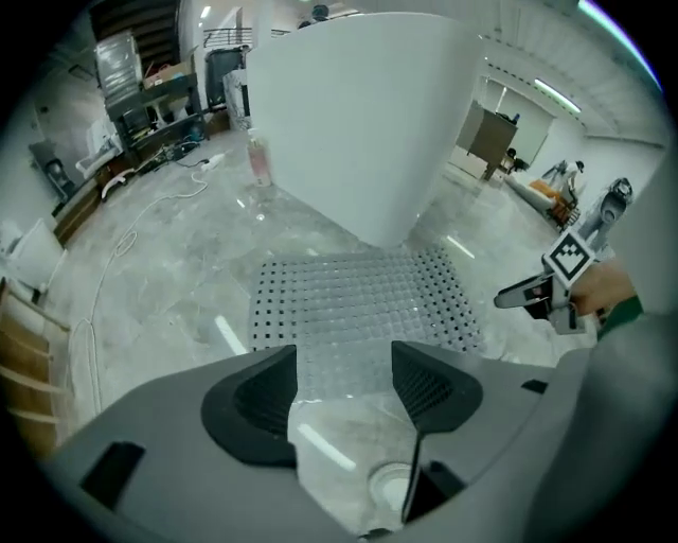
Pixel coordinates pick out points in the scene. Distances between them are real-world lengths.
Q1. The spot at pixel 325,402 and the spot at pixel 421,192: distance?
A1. About 53.5 centimeters.

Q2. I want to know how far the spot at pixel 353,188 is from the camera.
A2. About 42.1 centimeters.

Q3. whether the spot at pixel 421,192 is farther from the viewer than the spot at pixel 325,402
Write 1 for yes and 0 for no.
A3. 1

